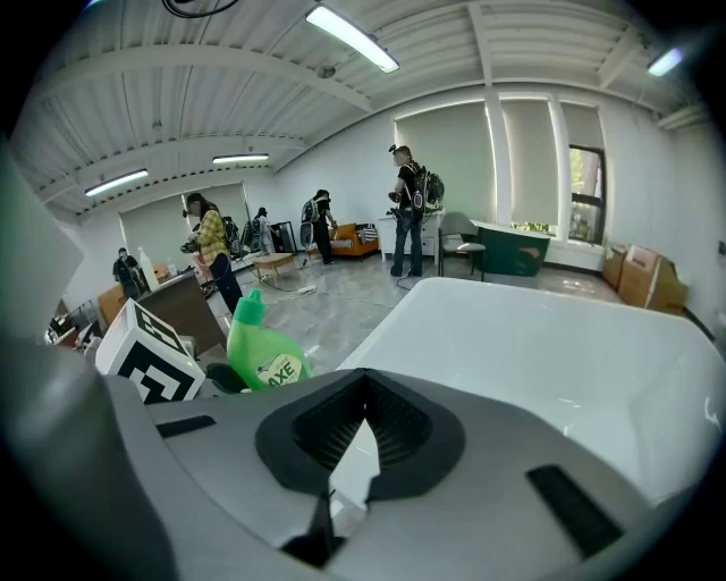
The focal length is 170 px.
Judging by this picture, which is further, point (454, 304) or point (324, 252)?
point (324, 252)

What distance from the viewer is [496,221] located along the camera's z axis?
2098 mm

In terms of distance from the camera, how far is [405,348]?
16.69 inches

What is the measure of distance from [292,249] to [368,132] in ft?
11.06

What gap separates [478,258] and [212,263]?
9.663ft

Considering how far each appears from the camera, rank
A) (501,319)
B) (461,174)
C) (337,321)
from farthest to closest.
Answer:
(461,174), (337,321), (501,319)

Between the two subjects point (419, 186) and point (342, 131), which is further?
point (342, 131)

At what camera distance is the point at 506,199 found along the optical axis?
1.87 meters

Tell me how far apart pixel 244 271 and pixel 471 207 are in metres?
5.24

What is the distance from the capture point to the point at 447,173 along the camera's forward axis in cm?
225.4

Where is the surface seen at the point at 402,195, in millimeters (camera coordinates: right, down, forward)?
(407, -1019, 1738)

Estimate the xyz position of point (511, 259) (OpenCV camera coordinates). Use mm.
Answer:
(1769, -348, 1698)

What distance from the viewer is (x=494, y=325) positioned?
429 mm

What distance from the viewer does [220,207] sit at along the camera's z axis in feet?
11.42

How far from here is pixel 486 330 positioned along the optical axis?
1.409ft

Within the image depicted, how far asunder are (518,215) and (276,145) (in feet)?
14.73

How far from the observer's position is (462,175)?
7.063 ft

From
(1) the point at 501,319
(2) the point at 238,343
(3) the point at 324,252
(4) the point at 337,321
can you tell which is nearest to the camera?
(2) the point at 238,343

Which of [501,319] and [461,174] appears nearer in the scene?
[501,319]

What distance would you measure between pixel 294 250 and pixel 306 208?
6.654 feet

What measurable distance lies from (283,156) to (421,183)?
4.22m

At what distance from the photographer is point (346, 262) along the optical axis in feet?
10.36

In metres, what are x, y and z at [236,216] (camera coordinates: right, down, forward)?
(-3.558, -1.985, 3.877)
